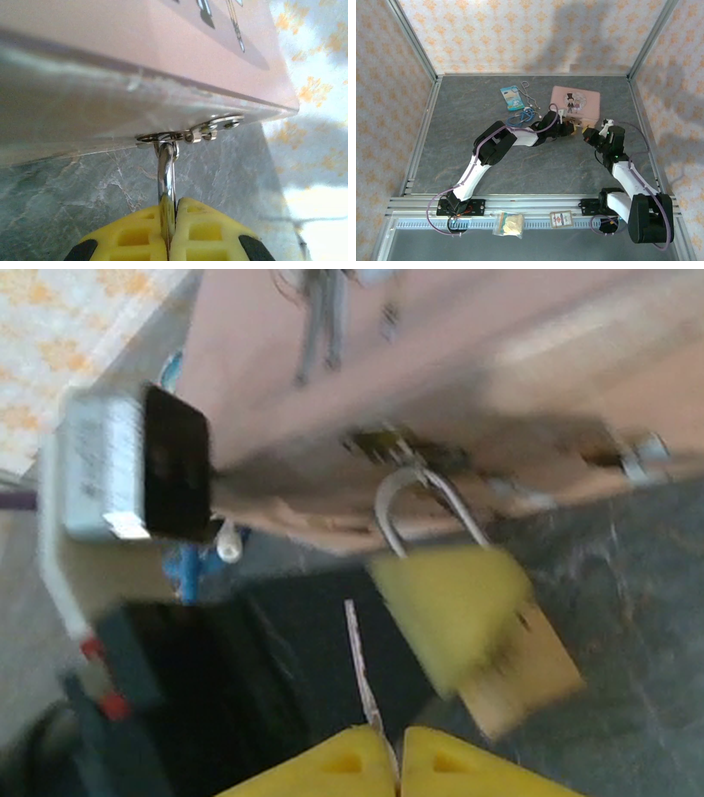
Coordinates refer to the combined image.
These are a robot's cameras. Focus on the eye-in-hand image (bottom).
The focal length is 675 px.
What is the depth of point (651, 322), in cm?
12.3
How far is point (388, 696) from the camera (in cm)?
15.4
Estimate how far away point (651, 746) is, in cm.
17.7
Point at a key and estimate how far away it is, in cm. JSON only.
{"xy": [367, 689], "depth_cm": 15.2}
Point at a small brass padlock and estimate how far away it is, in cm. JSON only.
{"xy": [530, 686], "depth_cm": 16.8}
